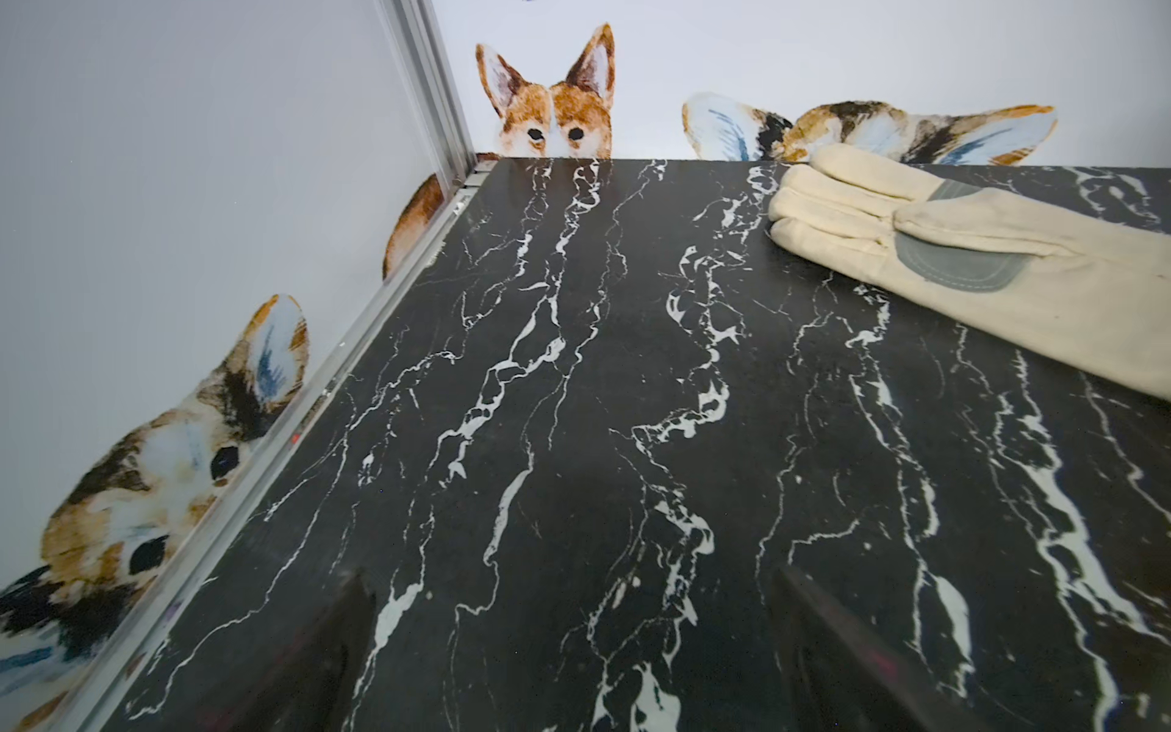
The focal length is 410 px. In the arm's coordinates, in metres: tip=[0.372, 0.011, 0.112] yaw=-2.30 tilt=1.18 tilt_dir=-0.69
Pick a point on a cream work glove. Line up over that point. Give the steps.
Cream work glove: at (1051, 278)
Going straight down, the gripper lands at: (597, 653)
Error right in the image ≈ 0.284 m
Error up in the image ≈ 0.169 m
Image right, in the arm's axes = (cos(yaw), sin(yaw)) = (cos(-2.30), sin(-2.30)) = (-0.666, -0.746)
Image up, in the arm's axes = (-sin(yaw), cos(yaw)) = (0.746, -0.666)
Move = error right × image right + error up × image up = 0.284 × (-0.666, -0.746) + 0.169 × (0.746, -0.666) = (-0.063, -0.324) m
Target = tip + move = (0.372, 0.011) + (-0.063, -0.324) = (0.309, -0.313) m
Length of the move = √((-0.063)² + (-0.324)²) = 0.330 m
Lined up to begin with (within 0.02 m)? 0.330 ≥ 0.02, so no
